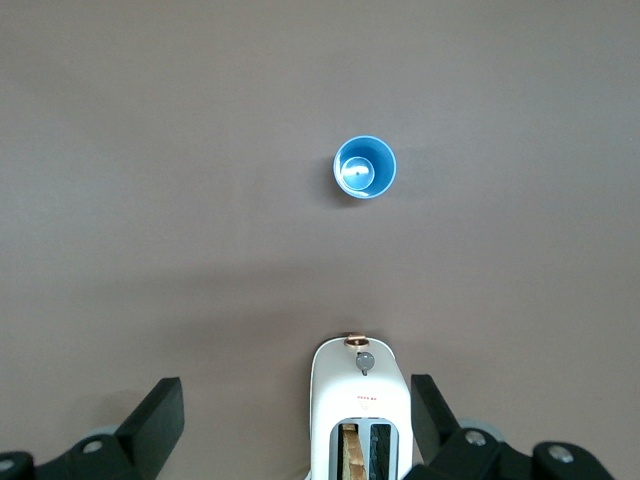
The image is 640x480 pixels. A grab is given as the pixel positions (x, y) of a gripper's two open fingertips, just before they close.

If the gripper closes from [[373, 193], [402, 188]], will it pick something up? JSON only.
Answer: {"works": false, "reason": "finger_hits_object"}

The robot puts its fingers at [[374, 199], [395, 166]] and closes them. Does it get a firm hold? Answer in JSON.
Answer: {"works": false, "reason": "finger_hits_object"}

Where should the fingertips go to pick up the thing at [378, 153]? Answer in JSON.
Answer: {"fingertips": [[343, 139], [349, 200]]}

